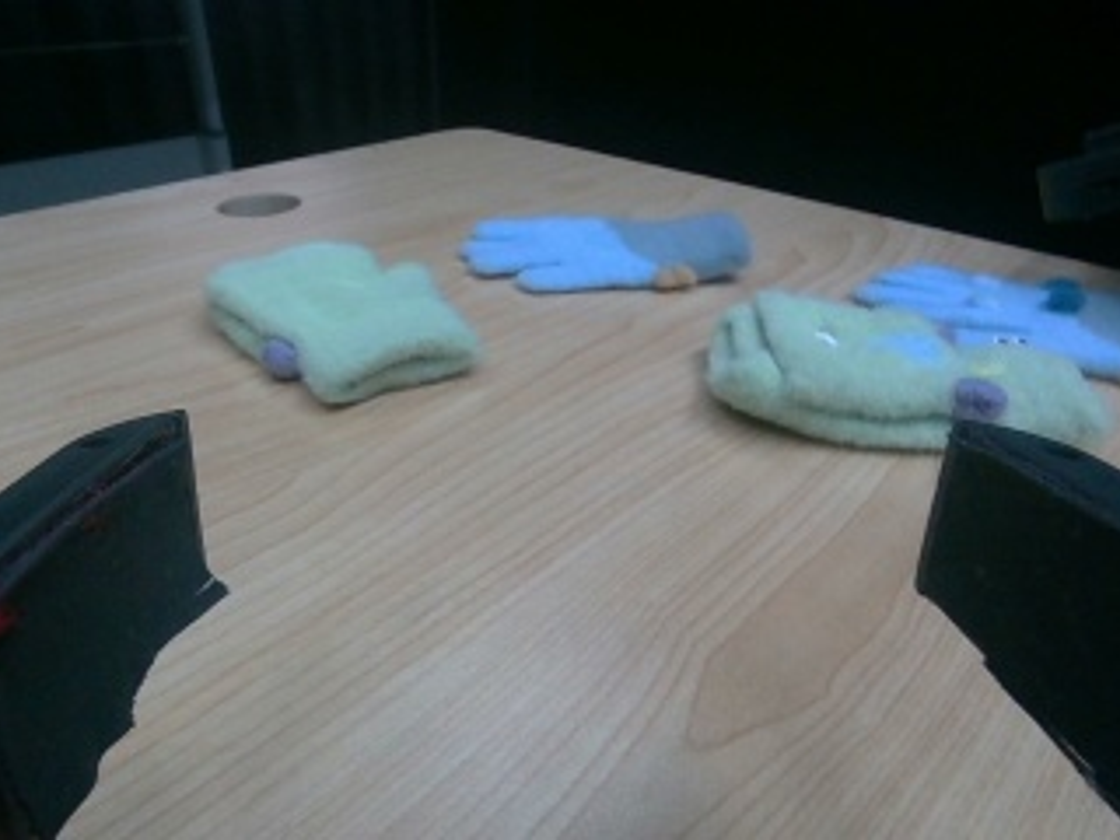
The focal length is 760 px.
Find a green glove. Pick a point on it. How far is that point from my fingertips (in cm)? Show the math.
Where the fingertips would meet: pixel (558, 464), depth ≈ 11.2 cm
Green glove: pixel (344, 323), depth ≈ 27.0 cm
Forward = object depth - fingertip depth = 27.0 - 11.2 = 15.8 cm
Right of the fingertips ≈ -6.1 cm
Down from the fingertips ≈ -4.1 cm
Distance = √(forward² + right² + down²) = √(15.8² + (-6.1)² + (-4.1)²) = 17.4 cm
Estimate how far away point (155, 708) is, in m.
0.154
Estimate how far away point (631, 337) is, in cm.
30.1
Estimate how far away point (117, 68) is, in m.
1.577
